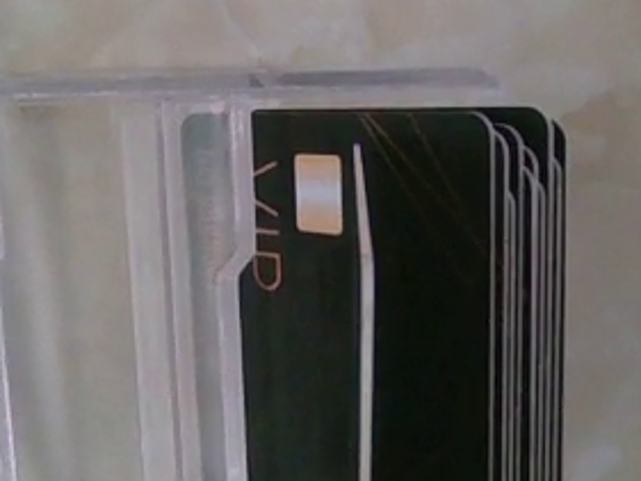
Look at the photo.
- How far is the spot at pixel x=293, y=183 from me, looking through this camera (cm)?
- roughly 12.3 centimeters
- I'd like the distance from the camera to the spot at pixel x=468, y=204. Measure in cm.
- roughly 11.4 centimeters
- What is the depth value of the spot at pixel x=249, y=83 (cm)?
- roughly 17.3 centimeters
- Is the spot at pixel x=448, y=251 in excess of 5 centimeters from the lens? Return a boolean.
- true
